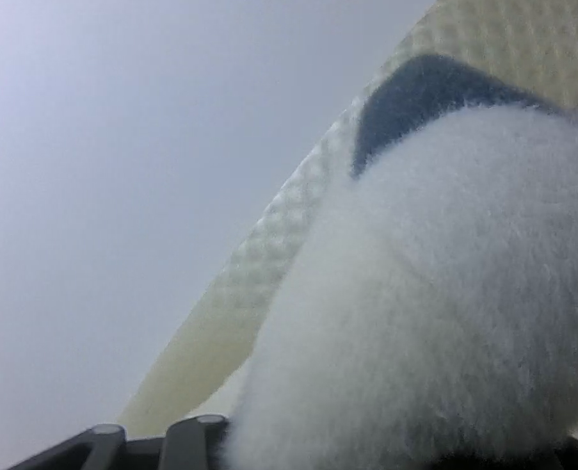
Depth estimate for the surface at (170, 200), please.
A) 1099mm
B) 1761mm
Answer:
A
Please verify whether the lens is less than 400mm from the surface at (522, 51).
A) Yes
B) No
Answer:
B
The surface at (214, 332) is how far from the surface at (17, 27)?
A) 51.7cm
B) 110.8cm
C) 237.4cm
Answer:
B
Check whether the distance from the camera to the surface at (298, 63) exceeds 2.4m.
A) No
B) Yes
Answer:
A
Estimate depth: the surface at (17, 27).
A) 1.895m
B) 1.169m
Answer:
B
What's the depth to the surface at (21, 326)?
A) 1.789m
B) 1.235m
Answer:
B
